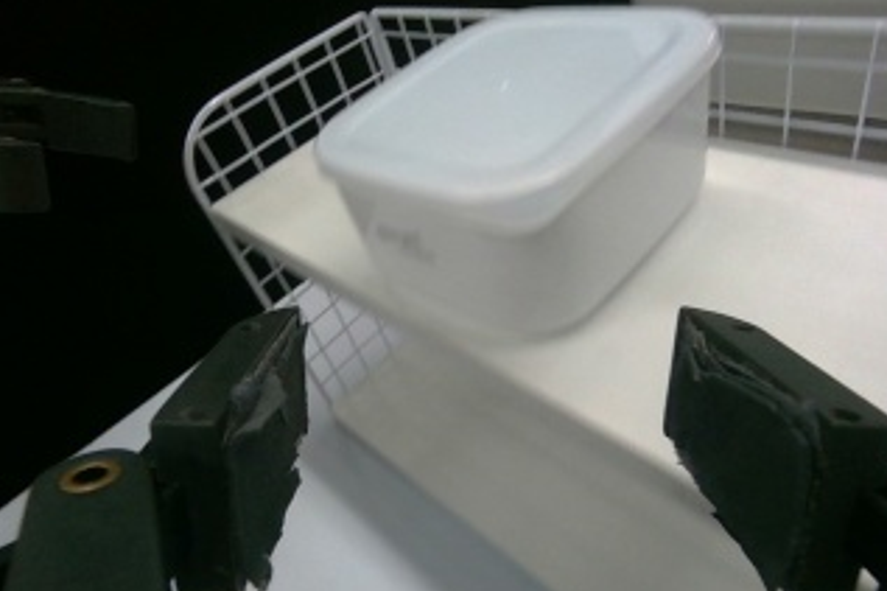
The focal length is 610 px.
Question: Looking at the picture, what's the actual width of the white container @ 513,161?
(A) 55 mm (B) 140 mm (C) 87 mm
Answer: B

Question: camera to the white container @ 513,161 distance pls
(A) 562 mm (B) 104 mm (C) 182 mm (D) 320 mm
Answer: C

